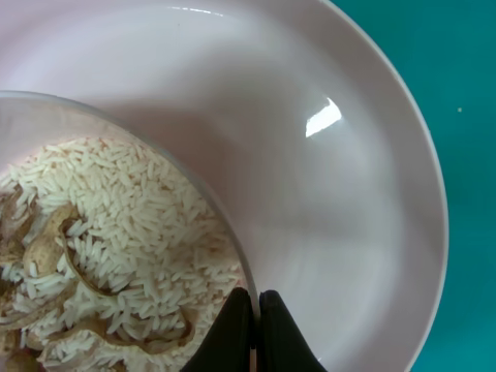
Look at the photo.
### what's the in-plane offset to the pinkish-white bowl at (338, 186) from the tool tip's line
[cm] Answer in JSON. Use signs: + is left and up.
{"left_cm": -3.1, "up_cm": 1.9}

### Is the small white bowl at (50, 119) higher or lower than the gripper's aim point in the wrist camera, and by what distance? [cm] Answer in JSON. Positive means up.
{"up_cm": 4.4}

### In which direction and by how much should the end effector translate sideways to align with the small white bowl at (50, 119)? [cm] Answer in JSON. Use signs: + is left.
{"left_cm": 6.6}

